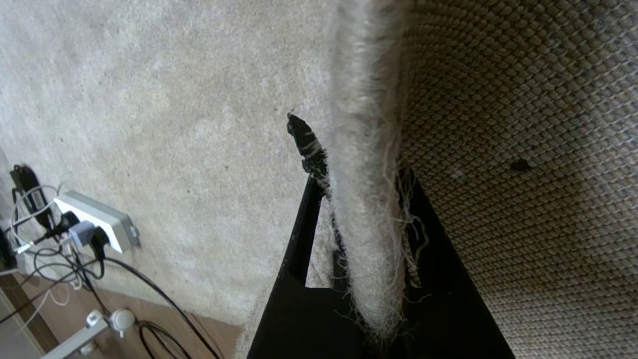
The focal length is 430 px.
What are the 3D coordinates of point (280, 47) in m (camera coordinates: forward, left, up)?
(0.314, 0.029, 0.097)

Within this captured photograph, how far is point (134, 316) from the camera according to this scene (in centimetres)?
90.4

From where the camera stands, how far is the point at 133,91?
0.47 m

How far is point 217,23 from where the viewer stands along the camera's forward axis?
342mm

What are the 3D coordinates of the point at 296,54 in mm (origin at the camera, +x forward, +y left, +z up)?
(308, 17, 91)

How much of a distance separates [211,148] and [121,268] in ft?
1.59

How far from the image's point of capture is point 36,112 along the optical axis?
2.283 ft

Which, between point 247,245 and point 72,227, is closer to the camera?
point 247,245

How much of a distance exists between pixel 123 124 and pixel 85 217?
250 millimetres

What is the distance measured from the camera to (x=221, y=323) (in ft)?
2.05

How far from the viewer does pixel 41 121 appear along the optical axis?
0.70 m

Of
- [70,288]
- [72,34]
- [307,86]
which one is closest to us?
[307,86]

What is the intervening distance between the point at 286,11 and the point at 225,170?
19.0 centimetres

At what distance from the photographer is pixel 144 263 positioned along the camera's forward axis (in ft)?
2.31

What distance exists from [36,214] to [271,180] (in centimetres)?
73.7

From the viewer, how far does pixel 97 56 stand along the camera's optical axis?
0.49 metres

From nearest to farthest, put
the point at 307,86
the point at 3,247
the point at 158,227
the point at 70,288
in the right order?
the point at 307,86
the point at 158,227
the point at 70,288
the point at 3,247

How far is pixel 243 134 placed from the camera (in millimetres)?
389

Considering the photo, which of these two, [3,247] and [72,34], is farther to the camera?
[3,247]

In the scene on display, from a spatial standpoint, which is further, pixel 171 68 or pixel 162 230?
pixel 162 230

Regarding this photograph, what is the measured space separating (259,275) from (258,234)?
63 mm

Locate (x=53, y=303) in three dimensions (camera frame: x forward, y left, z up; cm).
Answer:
(138.7, 87.8, -40.9)

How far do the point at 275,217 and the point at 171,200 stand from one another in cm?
19.0
